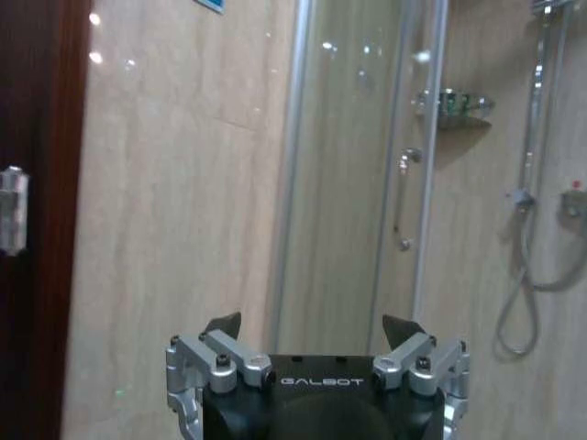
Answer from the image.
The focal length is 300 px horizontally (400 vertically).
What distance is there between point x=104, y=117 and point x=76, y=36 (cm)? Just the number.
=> 12.6
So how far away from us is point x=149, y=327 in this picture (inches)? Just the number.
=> 29.3
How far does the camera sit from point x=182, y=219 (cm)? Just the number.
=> 77.3
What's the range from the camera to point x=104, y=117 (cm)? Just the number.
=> 66.1
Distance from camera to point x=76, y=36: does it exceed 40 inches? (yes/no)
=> No
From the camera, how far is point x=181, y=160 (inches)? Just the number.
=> 30.0
